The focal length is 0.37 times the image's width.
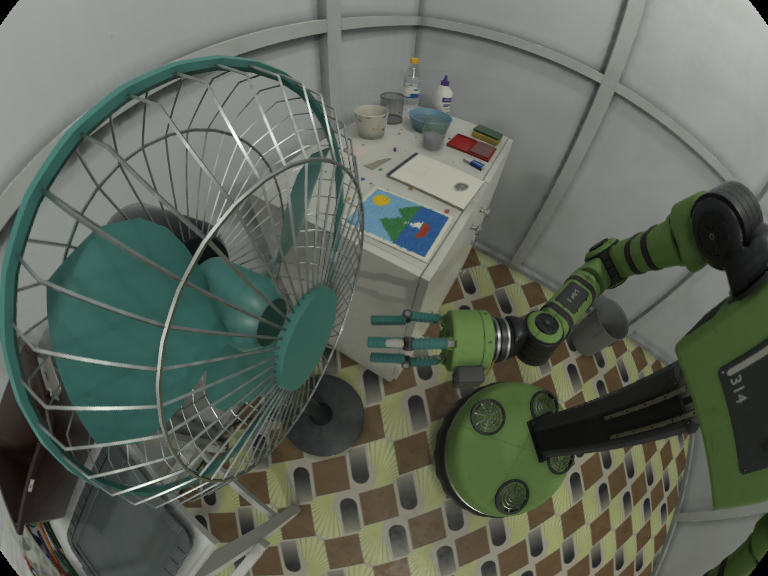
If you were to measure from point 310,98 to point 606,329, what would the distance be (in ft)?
5.640

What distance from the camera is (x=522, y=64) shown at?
2.457 feet

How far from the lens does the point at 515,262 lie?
1.492 meters

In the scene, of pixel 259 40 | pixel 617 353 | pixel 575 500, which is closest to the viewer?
pixel 259 40

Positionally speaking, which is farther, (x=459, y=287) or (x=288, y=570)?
(x=459, y=287)

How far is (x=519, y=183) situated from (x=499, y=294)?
60.1cm

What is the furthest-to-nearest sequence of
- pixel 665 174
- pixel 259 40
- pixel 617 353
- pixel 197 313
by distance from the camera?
pixel 617 353 → pixel 665 174 → pixel 259 40 → pixel 197 313

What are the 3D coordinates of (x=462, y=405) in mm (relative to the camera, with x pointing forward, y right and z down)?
(980, 300, 449)

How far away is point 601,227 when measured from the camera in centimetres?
104.3

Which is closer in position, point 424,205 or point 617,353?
point 424,205

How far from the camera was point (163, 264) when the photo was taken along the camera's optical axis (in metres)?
0.117

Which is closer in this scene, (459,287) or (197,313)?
(197,313)

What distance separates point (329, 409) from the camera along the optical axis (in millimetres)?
1048

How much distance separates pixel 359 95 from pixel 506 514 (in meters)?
1.551

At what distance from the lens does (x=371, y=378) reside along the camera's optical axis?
117.9 cm

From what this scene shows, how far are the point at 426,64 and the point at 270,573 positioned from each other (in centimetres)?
228.5

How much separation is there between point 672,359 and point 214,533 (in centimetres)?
282.9

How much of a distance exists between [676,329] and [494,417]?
1423 mm

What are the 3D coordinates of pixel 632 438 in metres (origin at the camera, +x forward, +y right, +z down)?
(0.405, 0.585, 0.354)

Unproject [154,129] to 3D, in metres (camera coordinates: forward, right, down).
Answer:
(0.346, -0.438, -0.303)

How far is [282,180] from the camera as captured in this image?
644mm

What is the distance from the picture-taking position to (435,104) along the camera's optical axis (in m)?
0.841

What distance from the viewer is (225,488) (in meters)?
0.849
